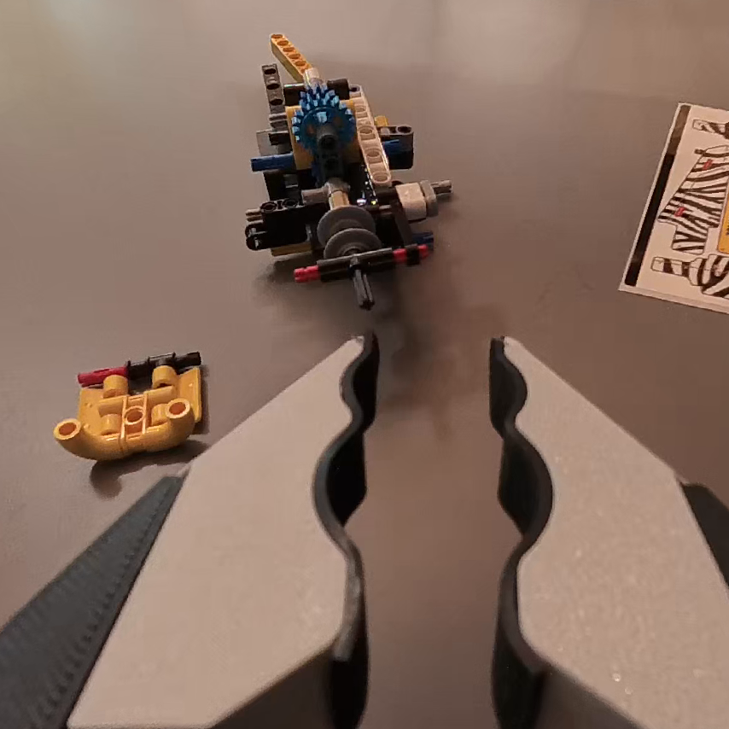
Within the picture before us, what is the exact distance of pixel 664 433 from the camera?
8.11 inches

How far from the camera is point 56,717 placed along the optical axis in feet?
0.217

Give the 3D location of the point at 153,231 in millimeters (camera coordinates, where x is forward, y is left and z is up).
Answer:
(305, 86, 54)

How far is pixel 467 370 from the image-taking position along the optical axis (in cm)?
23.4

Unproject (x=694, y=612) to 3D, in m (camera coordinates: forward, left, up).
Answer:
(0.070, -0.036, -0.027)

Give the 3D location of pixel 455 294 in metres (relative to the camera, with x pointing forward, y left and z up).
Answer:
(0.259, -0.036, 0.025)

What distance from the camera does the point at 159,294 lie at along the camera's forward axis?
276 millimetres

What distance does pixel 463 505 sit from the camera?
19.7 centimetres

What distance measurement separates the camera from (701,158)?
0.304 m

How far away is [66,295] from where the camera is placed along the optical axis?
281mm

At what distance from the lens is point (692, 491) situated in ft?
0.285

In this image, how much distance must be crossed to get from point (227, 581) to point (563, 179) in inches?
10.63

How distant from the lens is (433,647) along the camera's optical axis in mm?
170
